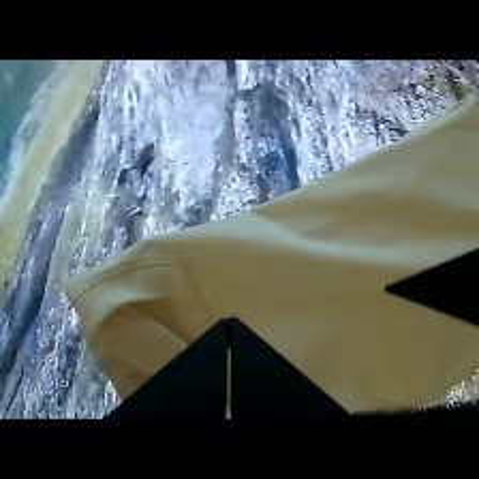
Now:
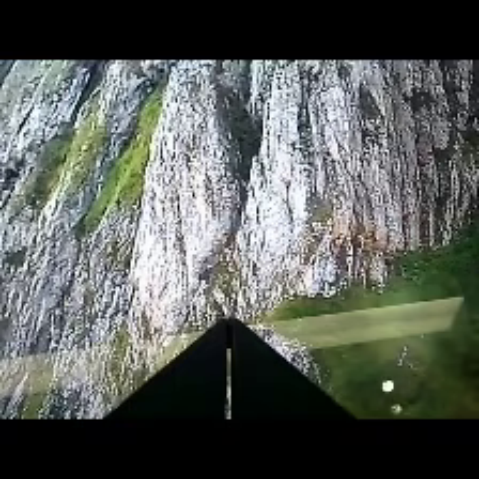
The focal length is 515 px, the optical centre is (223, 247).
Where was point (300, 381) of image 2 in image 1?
on the gripper
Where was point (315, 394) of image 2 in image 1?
on the gripper
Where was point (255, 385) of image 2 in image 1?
on the gripper
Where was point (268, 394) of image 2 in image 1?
on the gripper
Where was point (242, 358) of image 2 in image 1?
on the gripper
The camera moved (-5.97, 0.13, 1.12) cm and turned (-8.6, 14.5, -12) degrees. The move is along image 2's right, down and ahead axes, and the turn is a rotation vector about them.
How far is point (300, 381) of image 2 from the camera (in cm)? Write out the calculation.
Match in image 1: it moves with the camera, so can't triangulate
Estimated depth ≈ 11.3 cm
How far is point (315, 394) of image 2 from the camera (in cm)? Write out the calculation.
Match in image 1: it moves with the camera, so can't triangulate
Estimated depth ≈ 10.7 cm
